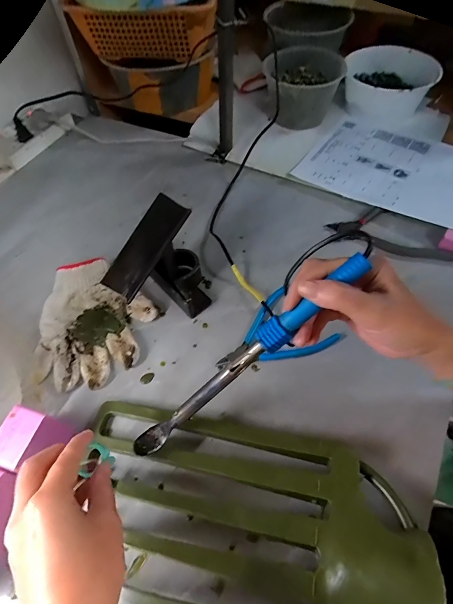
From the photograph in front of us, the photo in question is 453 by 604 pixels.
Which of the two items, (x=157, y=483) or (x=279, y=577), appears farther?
(x=157, y=483)

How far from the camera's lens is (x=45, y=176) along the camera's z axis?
0.69 metres

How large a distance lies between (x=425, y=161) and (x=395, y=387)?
16.64 inches

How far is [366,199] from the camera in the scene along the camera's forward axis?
56.9 cm

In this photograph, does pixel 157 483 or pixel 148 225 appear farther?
pixel 148 225

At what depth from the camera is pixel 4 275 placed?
55.1cm

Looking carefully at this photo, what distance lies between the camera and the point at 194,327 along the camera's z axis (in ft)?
1.54

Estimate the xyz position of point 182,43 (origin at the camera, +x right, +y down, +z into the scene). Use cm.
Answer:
(-8.2, -48.6, 66.0)

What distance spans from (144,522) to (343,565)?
0.19 meters

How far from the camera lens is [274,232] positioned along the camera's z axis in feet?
1.85

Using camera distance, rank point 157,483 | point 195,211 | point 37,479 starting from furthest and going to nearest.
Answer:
1. point 195,211
2. point 157,483
3. point 37,479

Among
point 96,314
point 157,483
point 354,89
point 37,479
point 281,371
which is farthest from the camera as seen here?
point 354,89

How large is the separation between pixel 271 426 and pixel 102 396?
201 mm

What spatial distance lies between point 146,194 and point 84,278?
0.22m

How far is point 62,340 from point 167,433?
0.664 ft

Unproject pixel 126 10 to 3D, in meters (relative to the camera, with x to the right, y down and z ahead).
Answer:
(-0.167, -0.487, 0.588)

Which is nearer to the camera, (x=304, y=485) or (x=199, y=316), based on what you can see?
(x=304, y=485)

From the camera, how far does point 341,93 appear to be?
78.0 cm

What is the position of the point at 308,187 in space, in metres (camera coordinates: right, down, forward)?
(0.144, -0.200, 0.616)

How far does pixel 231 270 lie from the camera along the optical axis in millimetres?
504

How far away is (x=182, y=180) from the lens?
638mm

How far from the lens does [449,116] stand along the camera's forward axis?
28.94 inches

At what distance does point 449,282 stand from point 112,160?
2.069 ft
